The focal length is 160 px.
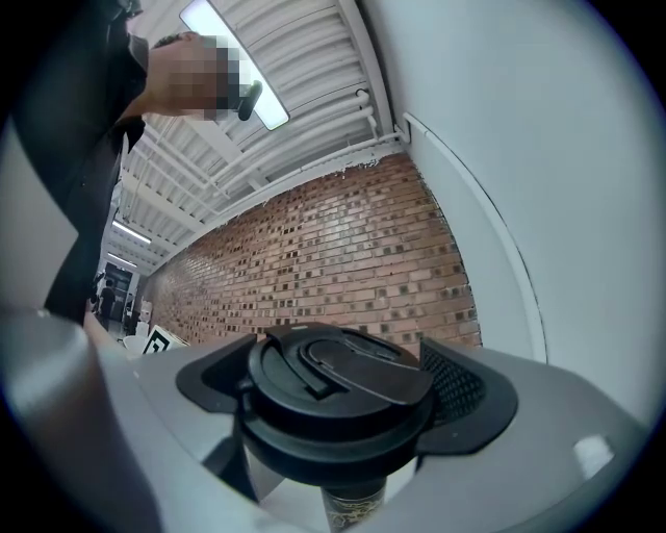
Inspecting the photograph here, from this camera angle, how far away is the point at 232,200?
1.998m

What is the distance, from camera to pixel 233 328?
1087 millimetres

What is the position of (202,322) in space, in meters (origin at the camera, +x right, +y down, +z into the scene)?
(-1.399, 0.615, 1.283)

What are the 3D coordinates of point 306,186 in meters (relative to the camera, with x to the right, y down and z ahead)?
(-0.298, -0.728, 1.412)

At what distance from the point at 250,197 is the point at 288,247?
95.3cm

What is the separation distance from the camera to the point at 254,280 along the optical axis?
1.186 metres

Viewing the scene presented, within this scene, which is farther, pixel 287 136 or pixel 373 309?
pixel 287 136

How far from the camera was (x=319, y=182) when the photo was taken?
135.7 centimetres

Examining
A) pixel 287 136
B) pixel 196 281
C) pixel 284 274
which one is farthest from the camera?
pixel 196 281

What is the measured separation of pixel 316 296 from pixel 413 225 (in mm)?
719

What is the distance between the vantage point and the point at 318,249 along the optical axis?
105.9 centimetres

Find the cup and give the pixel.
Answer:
(354, 511)

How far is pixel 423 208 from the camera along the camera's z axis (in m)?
0.893

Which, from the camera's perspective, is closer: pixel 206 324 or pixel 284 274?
pixel 284 274

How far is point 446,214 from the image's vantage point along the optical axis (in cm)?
77.7

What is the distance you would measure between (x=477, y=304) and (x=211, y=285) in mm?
2168

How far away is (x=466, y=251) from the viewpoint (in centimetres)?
63.5

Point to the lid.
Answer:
(335, 388)

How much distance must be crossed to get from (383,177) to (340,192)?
0.353 m
